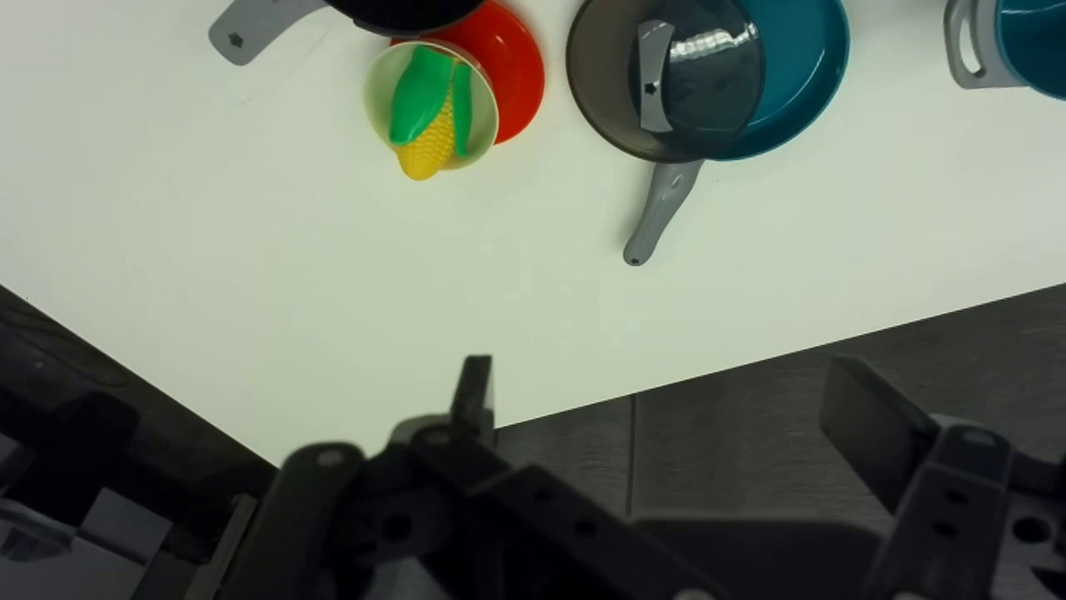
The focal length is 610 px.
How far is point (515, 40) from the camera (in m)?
0.35
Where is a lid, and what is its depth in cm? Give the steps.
Pixel: (664, 55)
Edges: (570, 81), (762, 81)
Size in pixels = 762 - 570 = 192 px
Actual size ~ 10.9 cm
Distance from the camera = focal length * actual size / size in pixels = 610 * 10.9 / 192 = 34.6 cm
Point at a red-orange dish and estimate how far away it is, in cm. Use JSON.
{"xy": [490, 34], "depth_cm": 35.0}
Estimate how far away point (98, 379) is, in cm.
213.9
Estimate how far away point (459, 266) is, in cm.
48.9
